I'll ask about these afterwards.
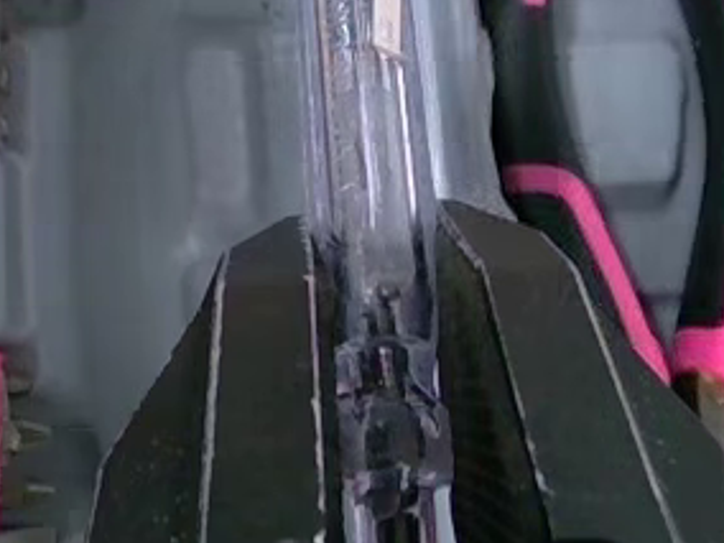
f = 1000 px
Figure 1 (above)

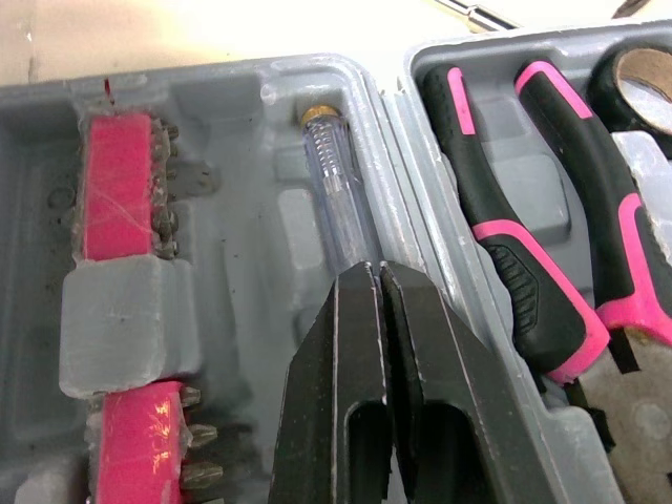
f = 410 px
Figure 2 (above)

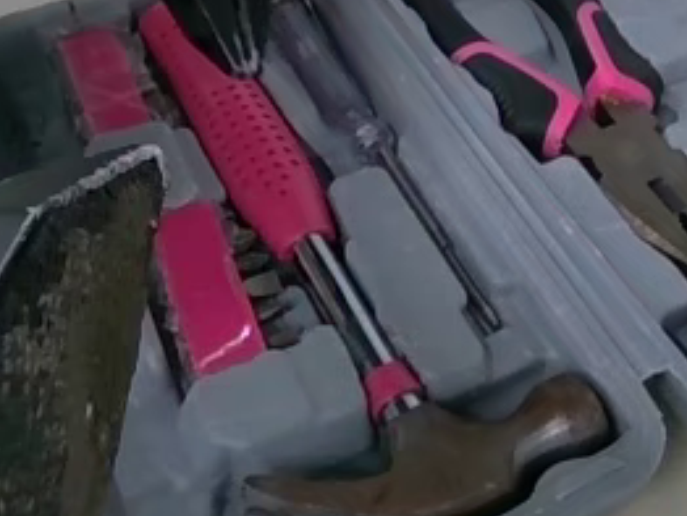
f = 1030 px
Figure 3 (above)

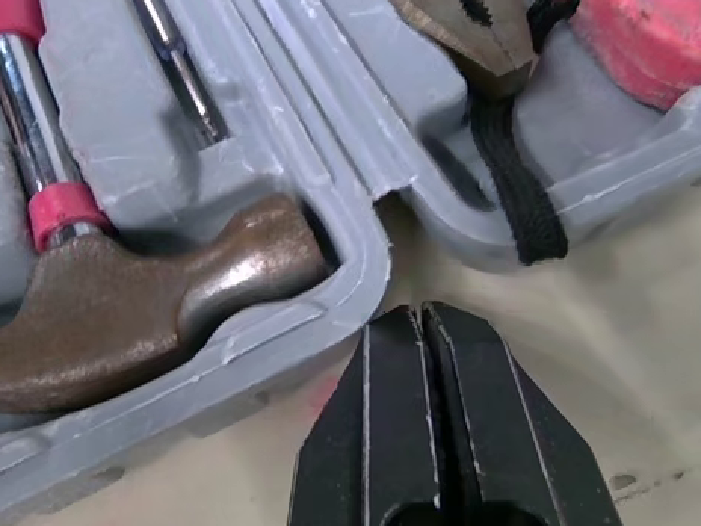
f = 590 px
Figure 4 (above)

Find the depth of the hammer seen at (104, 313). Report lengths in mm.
91 mm.

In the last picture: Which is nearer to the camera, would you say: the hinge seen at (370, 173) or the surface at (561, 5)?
The hinge seen at (370, 173).

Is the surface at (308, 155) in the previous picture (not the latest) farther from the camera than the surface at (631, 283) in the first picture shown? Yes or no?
Yes.

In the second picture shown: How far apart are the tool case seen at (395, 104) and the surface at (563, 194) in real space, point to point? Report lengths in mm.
57 mm.

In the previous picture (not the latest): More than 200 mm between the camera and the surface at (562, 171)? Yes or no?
Yes.

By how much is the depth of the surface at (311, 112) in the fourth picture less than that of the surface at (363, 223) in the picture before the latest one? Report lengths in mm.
147 mm.

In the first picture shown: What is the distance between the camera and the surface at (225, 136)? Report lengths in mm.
153 mm.

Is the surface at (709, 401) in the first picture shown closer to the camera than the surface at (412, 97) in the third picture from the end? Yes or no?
No.

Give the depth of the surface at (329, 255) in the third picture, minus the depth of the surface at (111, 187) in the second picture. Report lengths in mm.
142 mm.

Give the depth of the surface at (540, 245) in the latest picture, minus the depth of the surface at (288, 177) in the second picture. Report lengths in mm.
-32 mm.

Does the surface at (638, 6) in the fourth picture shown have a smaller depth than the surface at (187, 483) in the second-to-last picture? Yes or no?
Yes.

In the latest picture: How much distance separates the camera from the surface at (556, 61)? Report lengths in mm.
122 mm.

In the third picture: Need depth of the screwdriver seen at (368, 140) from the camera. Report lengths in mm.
270 mm.

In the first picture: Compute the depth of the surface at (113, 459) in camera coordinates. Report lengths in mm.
67 mm.

